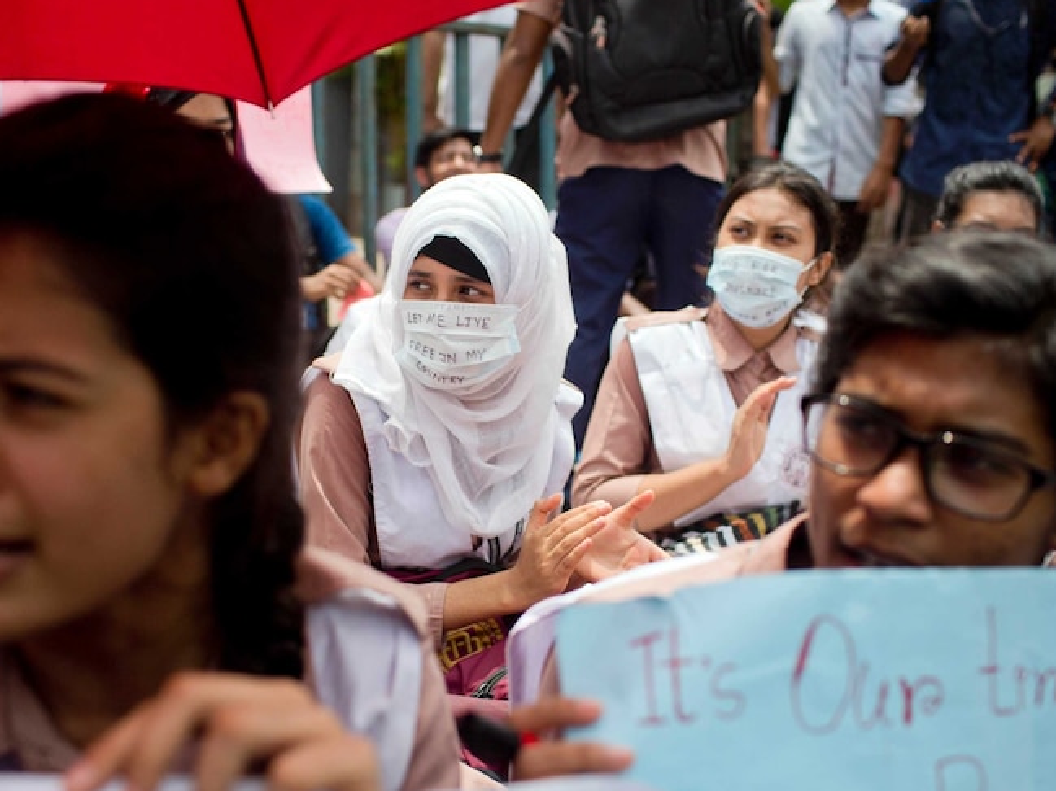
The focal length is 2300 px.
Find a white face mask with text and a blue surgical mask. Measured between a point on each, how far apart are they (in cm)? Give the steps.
White face mask with text: at (456, 342), depth: about 300.3 cm
Blue surgical mask: at (755, 285), depth: about 349.6 cm
Difference across the image: about 46.3 cm
Depth difference = 349.6 - 300.3 = 49.3 cm
Straight-line distance = sqrt(difference across the image^2 + depth difference^2) = sqrt(46.3^2 + 49.3^2) = 67.6 cm
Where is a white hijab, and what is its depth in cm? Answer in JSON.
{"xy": [506, 402], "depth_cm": 306.1}
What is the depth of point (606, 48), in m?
4.113
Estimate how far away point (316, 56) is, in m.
2.545
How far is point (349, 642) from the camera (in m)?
2.028
